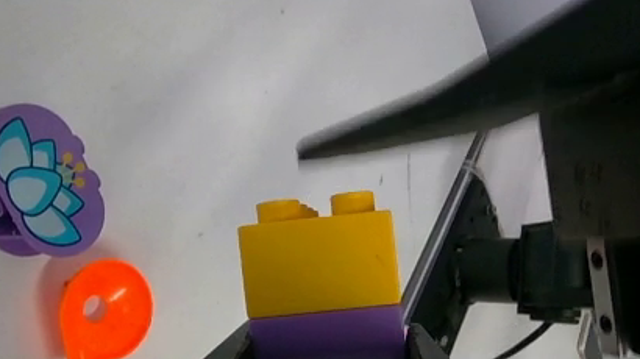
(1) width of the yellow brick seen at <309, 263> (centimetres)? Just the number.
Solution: 2.0
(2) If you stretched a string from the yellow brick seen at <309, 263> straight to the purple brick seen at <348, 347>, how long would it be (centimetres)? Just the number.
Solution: 1.9
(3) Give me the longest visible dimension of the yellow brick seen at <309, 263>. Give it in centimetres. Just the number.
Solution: 3.0
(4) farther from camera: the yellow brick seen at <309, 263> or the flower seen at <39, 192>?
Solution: flower
